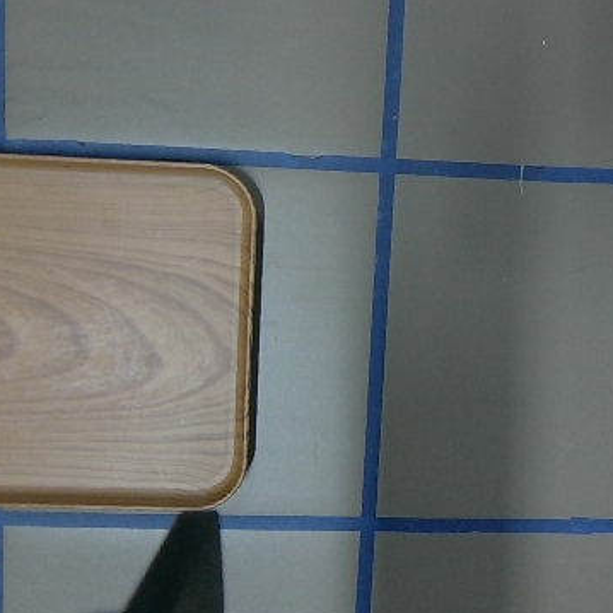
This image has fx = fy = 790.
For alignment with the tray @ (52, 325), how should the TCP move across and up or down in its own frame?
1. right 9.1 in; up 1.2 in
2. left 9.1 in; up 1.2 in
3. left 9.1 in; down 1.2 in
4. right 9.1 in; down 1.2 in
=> 3
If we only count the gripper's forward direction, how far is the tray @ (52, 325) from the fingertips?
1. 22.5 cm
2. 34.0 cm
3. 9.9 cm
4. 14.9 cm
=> 2
